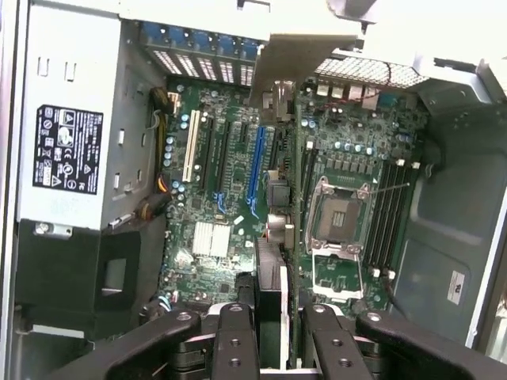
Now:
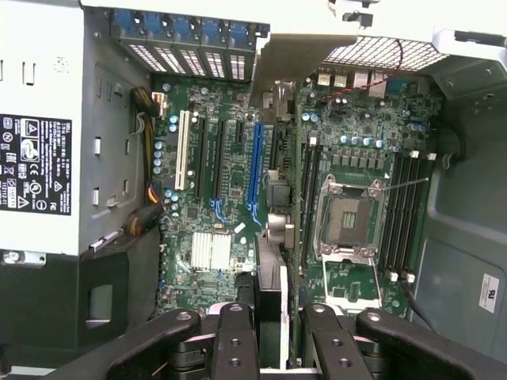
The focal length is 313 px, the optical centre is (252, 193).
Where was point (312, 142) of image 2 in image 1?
[309, 146]
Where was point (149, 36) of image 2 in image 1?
[172, 45]
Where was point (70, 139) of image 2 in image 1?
[101, 129]
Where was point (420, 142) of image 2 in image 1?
[406, 151]
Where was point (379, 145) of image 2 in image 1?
[369, 152]
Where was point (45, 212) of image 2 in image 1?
[74, 191]
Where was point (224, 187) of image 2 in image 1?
[227, 182]
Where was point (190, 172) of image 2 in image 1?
[197, 167]
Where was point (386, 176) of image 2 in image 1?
[374, 180]
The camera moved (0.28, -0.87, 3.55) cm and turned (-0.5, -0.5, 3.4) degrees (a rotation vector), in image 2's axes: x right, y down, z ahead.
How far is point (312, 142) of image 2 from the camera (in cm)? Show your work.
Match in image 1: (309, 146)
Lens distortion: small
With the camera's turn undone = (309, 146) rotated by (0.5, 0.5, -3.4) degrees = (309, 140)
Shift in x = 309 - 312 = -3 px, too small to triangulate
Estimated depth ≈ 33.6 cm
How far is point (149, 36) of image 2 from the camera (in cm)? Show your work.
Match in image 1: (172, 45)
Lens distortion: small
With the camera's turn undone = (172, 45) rotated by (0.5, 0.5, -3.4) degrees = (166, 47)
Shift in x = 166 - 149 = 17 px
Pixels from centre = 166 - 252 = -86 px
Depth = (focal length * move right - pixels from centre * move ahead) / shift = (313 * 0.28 - (-86) * 3.55) / 17 = (87.64 - (-305.3)) / 17 = 392.94 / 17 = 23.1 cm
